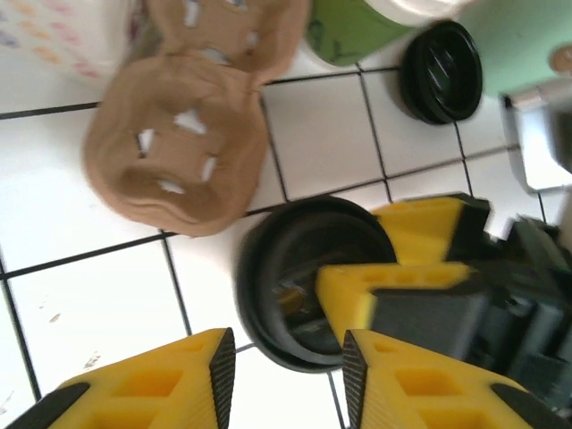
To put the round black lid at <273, 258> where the loose black lid at <442, 70> is, should it go right or left in the photo?
right
Determine whether the round black lid at <273, 258> is down or up from the loose black lid at <442, 70> in the image.
down
To get to the loose black lid at <442, 70>, which way along the depth axis does the round black lid at <273, 258> move, closer to the camera or farther from it?
farther
